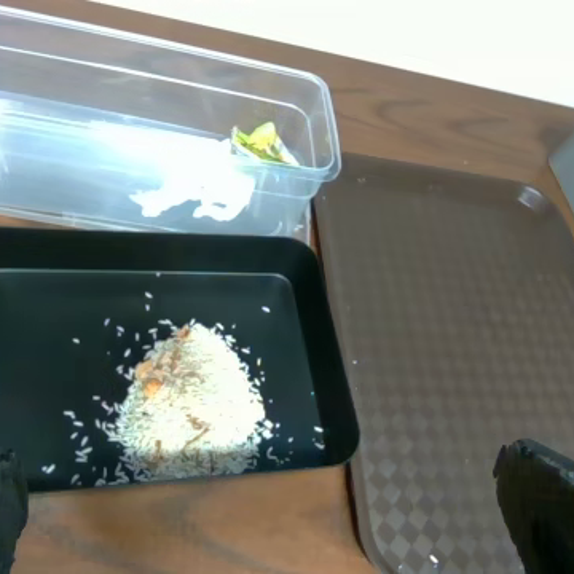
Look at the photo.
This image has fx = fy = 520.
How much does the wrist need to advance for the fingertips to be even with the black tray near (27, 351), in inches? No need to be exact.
Around 9 inches

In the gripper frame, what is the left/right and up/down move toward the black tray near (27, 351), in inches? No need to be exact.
Left 6 inches, down 5 inches

